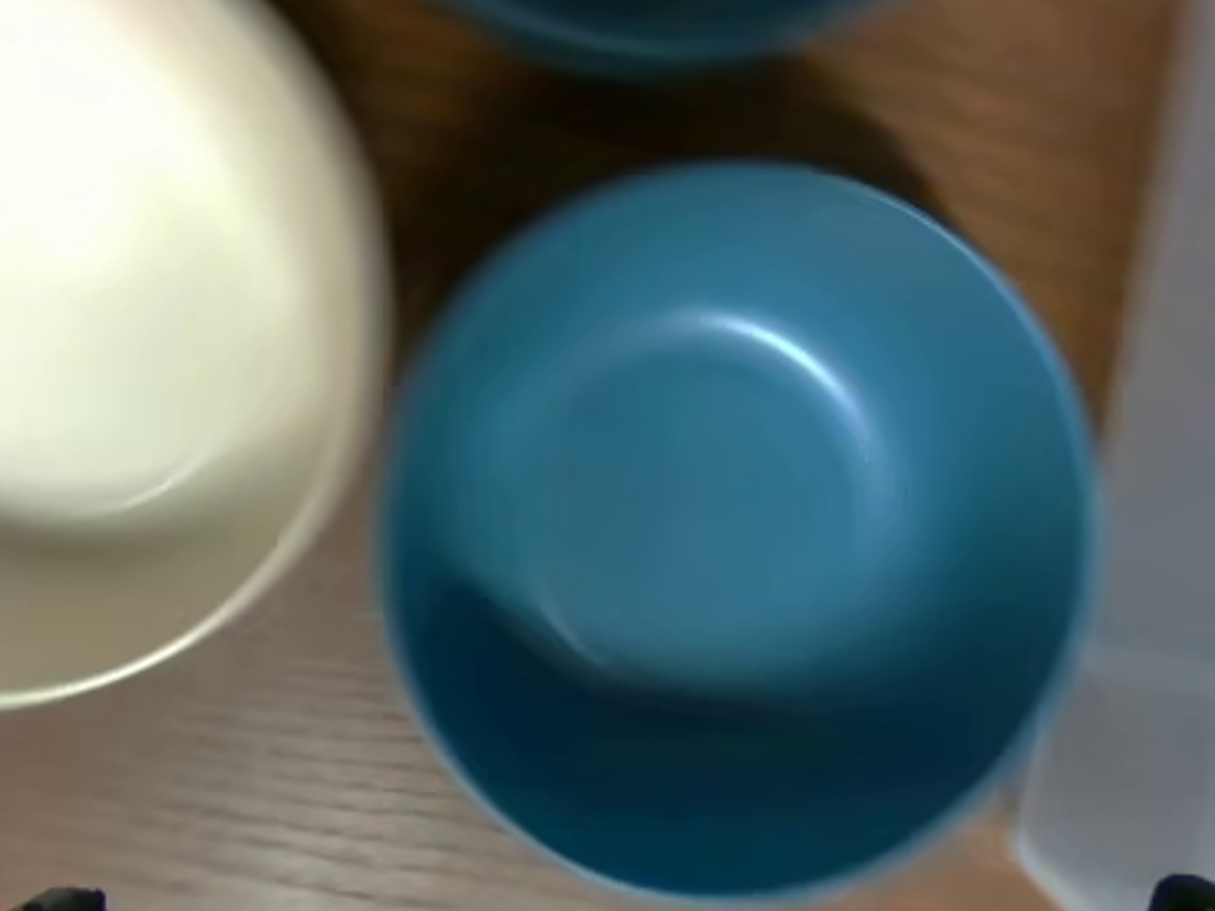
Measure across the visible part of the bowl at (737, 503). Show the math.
Physical size ≈ 16.6 cm
Edge pixels: (678, 899), (799, 170)
Size in the image = √((799 - 678)² + (899 - 170)²) = 739 px
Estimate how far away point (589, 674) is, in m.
0.301
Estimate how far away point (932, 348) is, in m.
0.273
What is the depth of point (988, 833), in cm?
32.2
